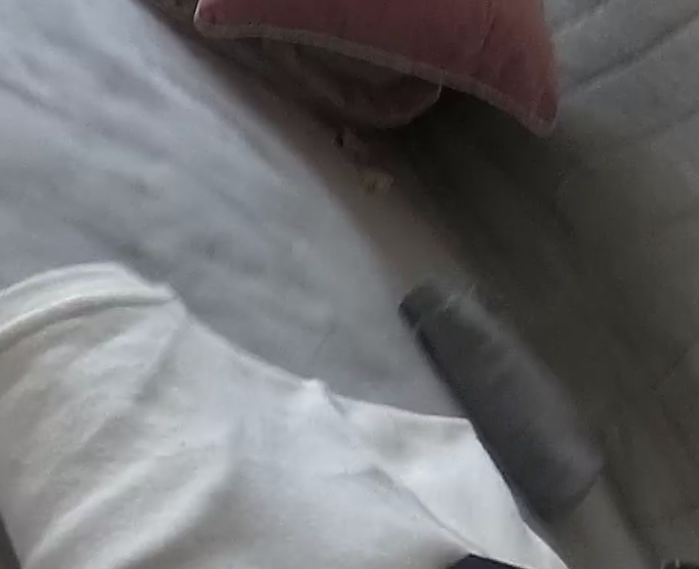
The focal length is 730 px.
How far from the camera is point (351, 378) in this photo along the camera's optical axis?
0.416 m

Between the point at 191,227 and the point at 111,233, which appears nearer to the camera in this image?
the point at 111,233

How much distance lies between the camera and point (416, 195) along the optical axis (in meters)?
1.005

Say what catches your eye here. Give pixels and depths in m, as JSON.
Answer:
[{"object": "white garment", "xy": [192, 490], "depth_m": 0.141}, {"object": "ribbed hem", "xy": [60, 308], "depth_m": 0.160}]

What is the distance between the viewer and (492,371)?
528 millimetres

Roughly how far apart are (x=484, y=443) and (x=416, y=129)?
2.214 feet

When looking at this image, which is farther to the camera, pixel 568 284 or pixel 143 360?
pixel 568 284

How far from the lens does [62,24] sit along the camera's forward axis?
0.497 m

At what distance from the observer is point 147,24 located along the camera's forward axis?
27.55 inches

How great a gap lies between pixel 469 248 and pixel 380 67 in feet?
0.879

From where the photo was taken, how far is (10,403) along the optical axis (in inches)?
5.84

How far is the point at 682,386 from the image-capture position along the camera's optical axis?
0.733m

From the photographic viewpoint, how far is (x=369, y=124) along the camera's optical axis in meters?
1.015

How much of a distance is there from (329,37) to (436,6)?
0.119 m

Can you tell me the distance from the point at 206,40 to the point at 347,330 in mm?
524

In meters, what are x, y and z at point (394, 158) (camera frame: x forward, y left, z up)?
(1.053, -0.070, 0.183)

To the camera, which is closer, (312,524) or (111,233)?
(312,524)

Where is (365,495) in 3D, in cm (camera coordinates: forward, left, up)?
(17.7, -0.5, -5.2)
